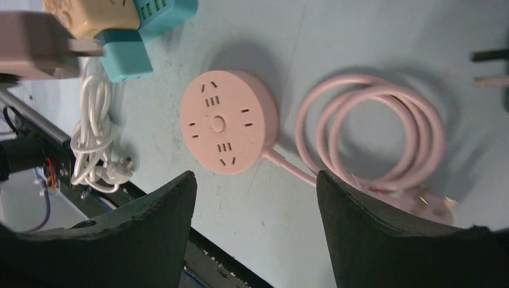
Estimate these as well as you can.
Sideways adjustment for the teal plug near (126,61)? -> Left: 12.4 cm
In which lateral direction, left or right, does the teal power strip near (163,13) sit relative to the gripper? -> Left
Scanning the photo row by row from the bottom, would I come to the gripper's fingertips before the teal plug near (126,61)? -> Yes
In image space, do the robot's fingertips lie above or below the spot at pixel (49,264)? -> Above
